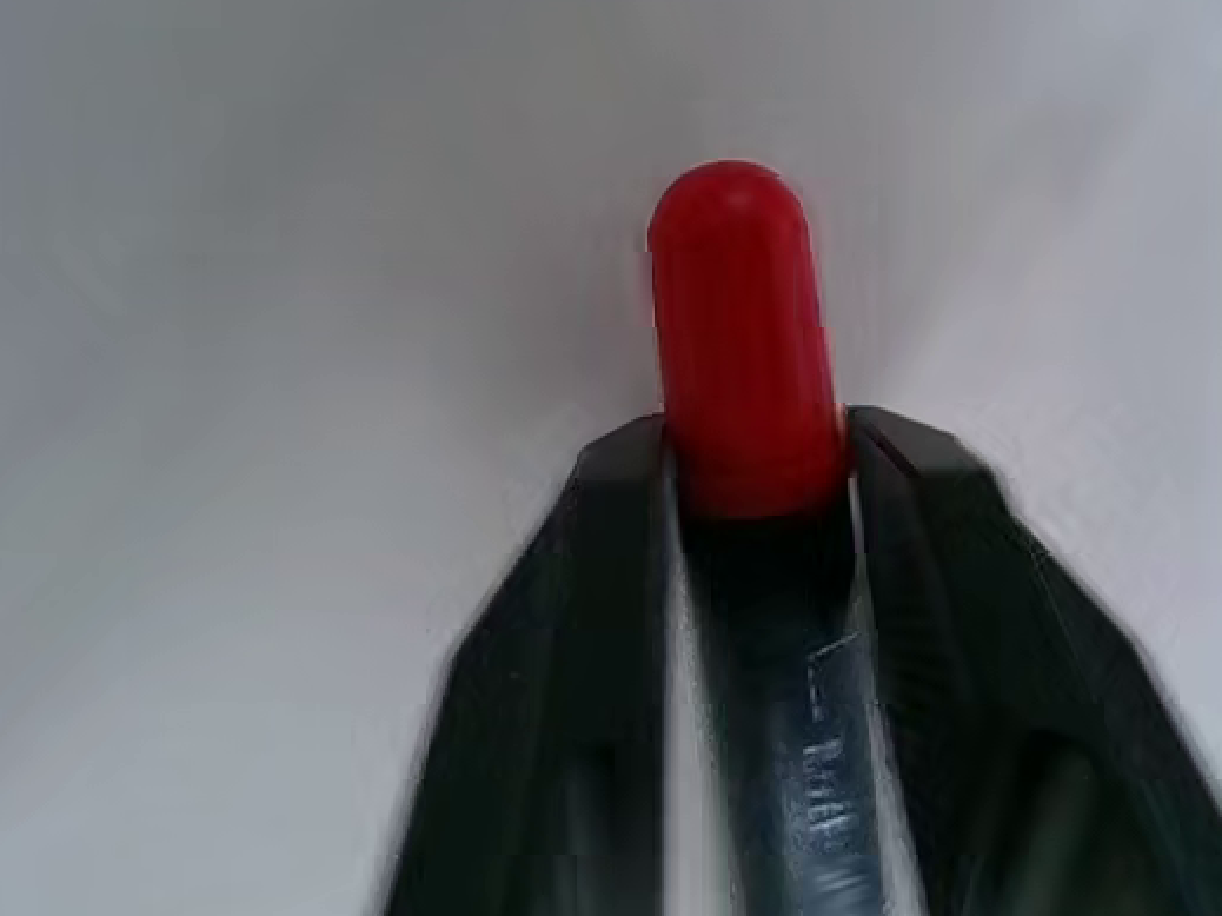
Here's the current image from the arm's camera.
Is the breadth of the red-capped marker smaller than 3 cm? Yes or no? Answer: Yes.
The length of the red-capped marker is what? Report lengths in centimeters. Number only. Answer: 3.3
What depth would a depth sensor at the camera report for the red-capped marker? Report lengths in centimeters. Number only. Answer: 8.7
